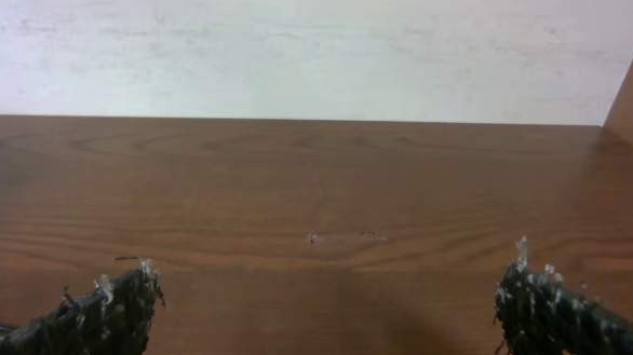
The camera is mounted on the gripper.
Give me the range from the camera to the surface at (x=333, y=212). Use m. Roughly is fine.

The estimated depth of the surface at (x=333, y=212) from the camera is 0.40 m.

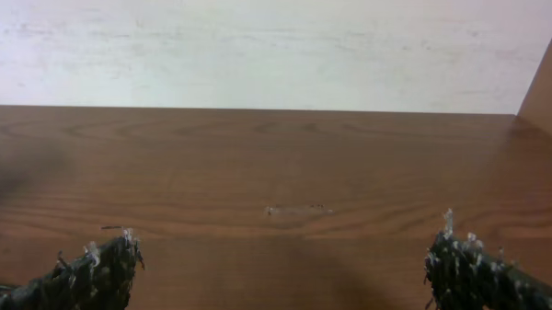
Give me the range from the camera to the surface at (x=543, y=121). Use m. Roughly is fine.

The estimated depth of the surface at (x=543, y=121) from the camera is 0.59 m.

